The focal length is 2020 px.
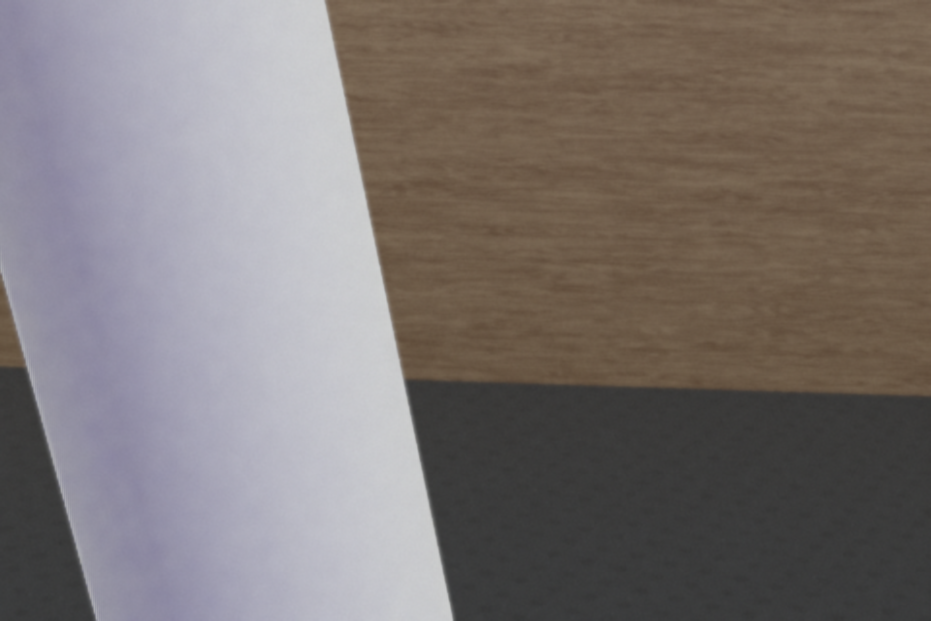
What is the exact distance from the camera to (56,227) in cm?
39.9

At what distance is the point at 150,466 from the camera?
1.357 feet

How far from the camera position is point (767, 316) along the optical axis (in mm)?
3556

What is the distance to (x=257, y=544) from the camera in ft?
1.374

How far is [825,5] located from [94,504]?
3095 mm

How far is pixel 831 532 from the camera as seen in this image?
9.779 ft

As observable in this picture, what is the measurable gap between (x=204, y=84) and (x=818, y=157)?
315.6 centimetres

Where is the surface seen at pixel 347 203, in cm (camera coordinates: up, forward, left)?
(2.2, 42.0, 2.5)

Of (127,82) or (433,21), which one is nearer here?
(127,82)

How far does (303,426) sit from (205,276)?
0.039 metres

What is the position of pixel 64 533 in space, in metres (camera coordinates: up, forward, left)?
(-0.326, 2.952, 0.587)

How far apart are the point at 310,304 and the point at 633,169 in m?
3.112

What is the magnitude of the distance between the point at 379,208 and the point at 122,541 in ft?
10.289

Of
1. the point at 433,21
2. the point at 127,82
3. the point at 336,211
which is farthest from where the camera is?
the point at 433,21

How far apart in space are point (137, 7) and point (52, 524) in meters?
2.685

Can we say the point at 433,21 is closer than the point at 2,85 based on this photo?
No

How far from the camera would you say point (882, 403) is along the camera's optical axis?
11.602ft

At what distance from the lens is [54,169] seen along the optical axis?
0.394 meters

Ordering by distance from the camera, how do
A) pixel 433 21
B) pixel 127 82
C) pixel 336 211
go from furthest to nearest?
pixel 433 21, pixel 336 211, pixel 127 82

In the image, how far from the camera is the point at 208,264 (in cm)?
39.9

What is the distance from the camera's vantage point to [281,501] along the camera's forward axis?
0.416 meters

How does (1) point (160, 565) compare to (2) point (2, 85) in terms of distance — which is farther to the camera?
(1) point (160, 565)

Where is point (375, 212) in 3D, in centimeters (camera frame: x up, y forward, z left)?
(17.3, 355.3, 15.8)
